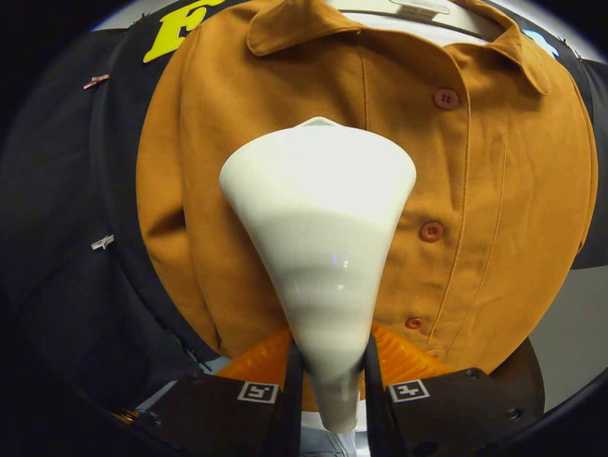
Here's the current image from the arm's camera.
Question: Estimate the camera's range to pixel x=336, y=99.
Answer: about 0.120 meters

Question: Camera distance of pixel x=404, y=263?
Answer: about 0.150 meters

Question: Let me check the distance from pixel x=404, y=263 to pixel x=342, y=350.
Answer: about 0.084 meters

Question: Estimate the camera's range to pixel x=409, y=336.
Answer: about 0.170 meters

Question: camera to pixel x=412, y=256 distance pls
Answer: about 0.147 meters

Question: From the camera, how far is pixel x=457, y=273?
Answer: about 0.141 meters

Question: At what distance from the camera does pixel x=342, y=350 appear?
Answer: about 0.097 meters

